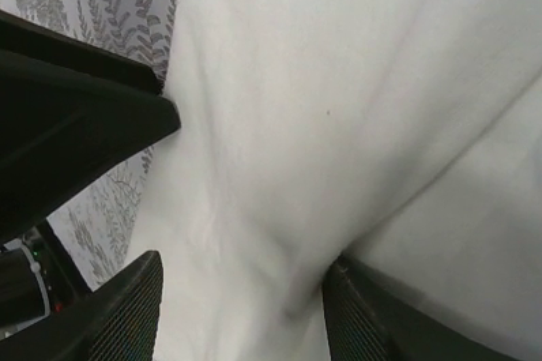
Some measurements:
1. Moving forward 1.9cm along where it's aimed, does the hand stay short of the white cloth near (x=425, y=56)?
No.
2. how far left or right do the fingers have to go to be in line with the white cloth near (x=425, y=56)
0.037m to the right.
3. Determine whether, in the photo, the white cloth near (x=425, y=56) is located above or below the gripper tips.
Above.
